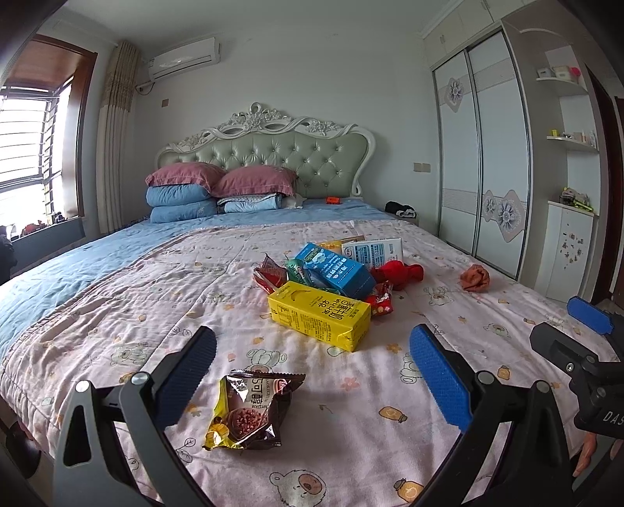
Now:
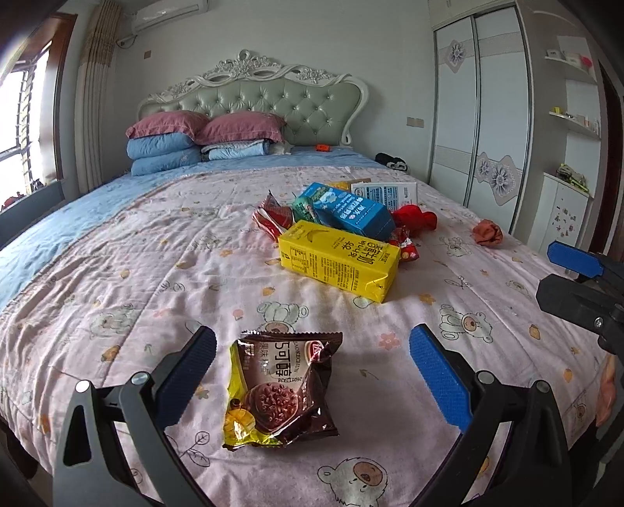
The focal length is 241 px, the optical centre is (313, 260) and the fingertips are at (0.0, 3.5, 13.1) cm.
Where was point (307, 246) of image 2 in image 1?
[289, 304]
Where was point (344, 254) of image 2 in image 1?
[319, 311]
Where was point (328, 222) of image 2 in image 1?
[317, 281]
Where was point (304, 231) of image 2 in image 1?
[289, 291]
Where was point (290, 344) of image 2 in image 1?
[263, 380]
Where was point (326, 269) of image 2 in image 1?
[305, 323]
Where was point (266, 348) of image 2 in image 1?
[245, 382]
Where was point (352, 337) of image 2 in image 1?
[319, 380]
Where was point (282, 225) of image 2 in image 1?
[276, 284]
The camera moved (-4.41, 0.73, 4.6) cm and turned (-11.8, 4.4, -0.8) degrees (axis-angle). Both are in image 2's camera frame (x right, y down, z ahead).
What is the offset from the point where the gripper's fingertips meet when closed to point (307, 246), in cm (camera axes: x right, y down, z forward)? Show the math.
Match in image 1: (289, 304)
Lens distortion: small
With the camera's turn undone = (289, 304) rotated by (11.8, -4.4, 0.8) degrees = (270, 254)
Parallax in x = 270 - 307 = -37 px
Pixels from centre = 270 - 313 = -43 px
Depth = (focal length * move right - pixels from centre * move ahead) / parallax = (241 * (-4.41) - (-43) * 4.6) / (-37) = (-1062.81 - (-197.8)) / (-37) = -865.01 / (-37) = 23.4 cm
Right of the camera = (x - centre x) * depth / focal length = (307 - 313) * 23.4 / 241 = -0.6 cm
Down from the camera = (y - centre y) * depth / focal length = (246 - 260) * 23.4 / 241 = -1.4 cm
From the fingertips = (right, down, depth) - fingertips = (-0.6, -1.4, 23.4) - (0.0, 3.5, 13.1) = (-0.6, -4.9, 10.3) cm
Between the fingers? no
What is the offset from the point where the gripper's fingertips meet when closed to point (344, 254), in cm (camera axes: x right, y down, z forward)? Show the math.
Match in image 1: (319, 311)
Lens distortion: small
With the camera's turn undone = (319, 311) rotated by (11.8, -4.4, 0.8) degrees = (300, 261)
Parallax in x = 300 - 344 = -44 px
Pixels from centre = 300 - 313 = -13 px
Depth = (focal length * move right - pixels from centre * move ahead) / parallax = (241 * (-4.41) - (-13) * 4.6) / (-44) = (-1062.81 - (-59.8)) / (-44) = -1003.01 / (-44) = 22.8 cm
Right of the camera = (x - centre x) * depth / focal length = (344 - 313) * 22.8 / 241 = 2.9 cm
Down from the camera = (y - centre y) * depth / focal length = (254 - 260) * 22.8 / 241 = -0.6 cm
From the fingertips = (right, down, depth) - fingertips = (2.9, -0.6, 22.8) - (0.0, 3.5, 13.1) = (2.9, -4.1, 9.7) cm
Between the fingers? no
